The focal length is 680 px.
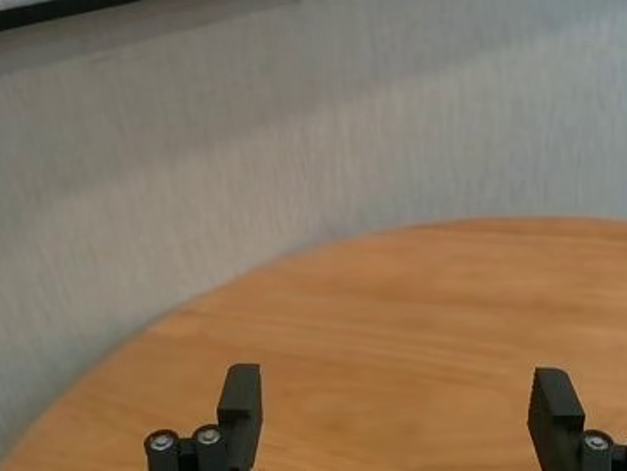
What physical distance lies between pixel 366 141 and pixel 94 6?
0.277 meters

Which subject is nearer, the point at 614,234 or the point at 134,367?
the point at 134,367

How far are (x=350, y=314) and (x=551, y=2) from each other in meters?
0.439

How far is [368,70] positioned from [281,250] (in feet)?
0.587

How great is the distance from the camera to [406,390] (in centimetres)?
42.3

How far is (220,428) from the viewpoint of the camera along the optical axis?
15.8 centimetres

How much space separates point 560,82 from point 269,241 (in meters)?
0.408

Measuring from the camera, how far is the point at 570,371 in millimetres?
409

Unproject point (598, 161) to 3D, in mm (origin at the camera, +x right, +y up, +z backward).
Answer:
(369, 95, -855)

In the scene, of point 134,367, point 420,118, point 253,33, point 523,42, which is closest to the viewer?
point 134,367

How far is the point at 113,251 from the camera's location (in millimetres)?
522

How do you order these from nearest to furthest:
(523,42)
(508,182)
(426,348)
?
(426,348), (523,42), (508,182)

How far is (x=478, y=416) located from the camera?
1.283 feet

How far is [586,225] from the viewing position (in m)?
0.562

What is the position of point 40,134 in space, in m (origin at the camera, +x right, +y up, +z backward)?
(-0.183, 0.068, -0.466)

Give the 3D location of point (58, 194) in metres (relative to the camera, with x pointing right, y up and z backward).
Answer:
(-0.178, 0.029, -0.486)

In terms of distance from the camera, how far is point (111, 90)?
48.5cm

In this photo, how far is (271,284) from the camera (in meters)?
0.568

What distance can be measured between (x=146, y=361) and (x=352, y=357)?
0.500ft

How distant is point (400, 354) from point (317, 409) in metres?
0.071

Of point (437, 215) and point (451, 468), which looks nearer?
point (451, 468)

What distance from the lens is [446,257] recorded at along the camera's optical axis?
559mm

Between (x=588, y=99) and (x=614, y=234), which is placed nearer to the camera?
(x=614, y=234)
